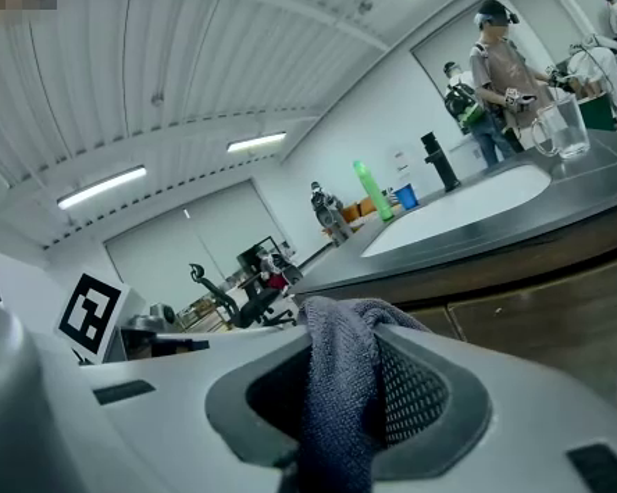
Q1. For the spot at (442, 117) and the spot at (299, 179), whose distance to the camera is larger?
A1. spot at (299, 179)

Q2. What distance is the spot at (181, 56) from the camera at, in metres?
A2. 1.46

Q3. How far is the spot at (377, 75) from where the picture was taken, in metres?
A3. 2.83

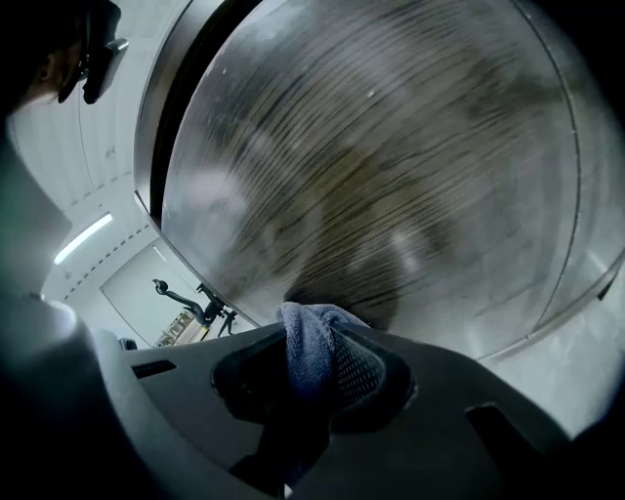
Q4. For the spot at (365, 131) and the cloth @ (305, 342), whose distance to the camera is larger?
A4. cloth @ (305, 342)

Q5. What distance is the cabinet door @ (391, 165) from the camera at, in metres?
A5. 0.06

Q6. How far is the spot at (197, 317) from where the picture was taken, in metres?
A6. 1.39

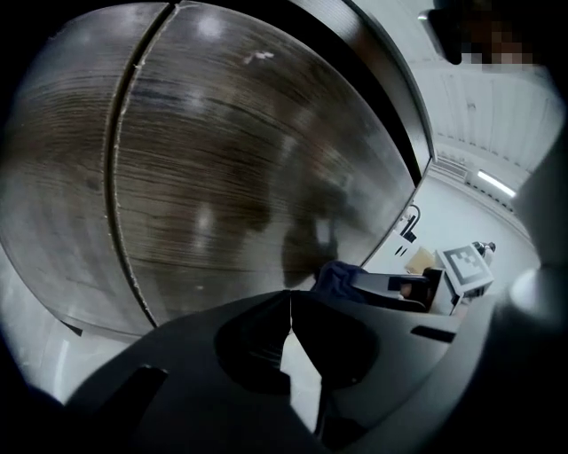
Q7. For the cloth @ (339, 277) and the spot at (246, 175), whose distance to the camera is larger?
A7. cloth @ (339, 277)

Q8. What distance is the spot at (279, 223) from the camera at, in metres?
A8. 0.12

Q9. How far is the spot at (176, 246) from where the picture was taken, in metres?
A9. 0.09

